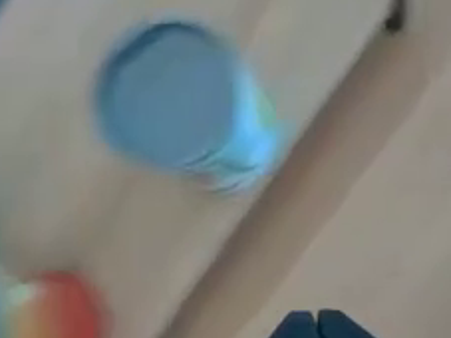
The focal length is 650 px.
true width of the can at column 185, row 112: 6 cm.
